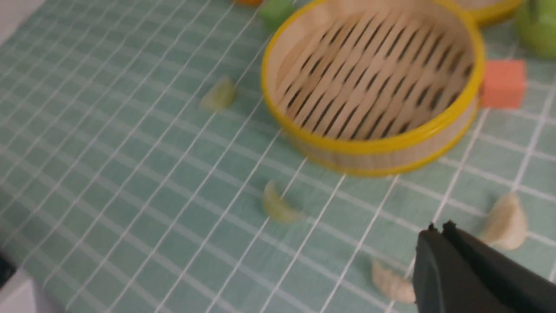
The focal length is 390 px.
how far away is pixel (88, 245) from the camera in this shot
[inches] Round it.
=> Roughly 19 inches.
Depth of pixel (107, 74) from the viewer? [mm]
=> Roughly 632 millimetres.
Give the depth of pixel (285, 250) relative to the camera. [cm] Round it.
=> Roughly 40 centimetres.
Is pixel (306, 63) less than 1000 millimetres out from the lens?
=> Yes.
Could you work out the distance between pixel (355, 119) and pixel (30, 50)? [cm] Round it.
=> Roughly 67 centimetres.
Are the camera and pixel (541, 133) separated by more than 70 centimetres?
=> No.
